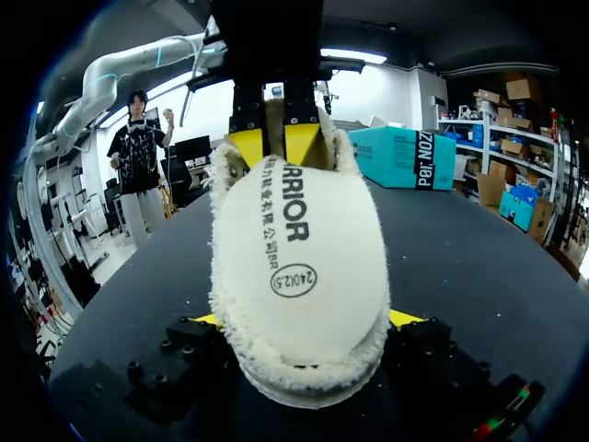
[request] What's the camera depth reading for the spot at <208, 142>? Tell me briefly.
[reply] 2.52 m, roughly.
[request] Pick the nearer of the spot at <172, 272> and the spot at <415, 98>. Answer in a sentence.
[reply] The spot at <172, 272> is in front.
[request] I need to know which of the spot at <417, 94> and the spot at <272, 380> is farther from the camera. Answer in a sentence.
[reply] The more distant is the spot at <417, 94>.
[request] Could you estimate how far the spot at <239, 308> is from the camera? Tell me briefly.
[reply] 0.06 m or so.
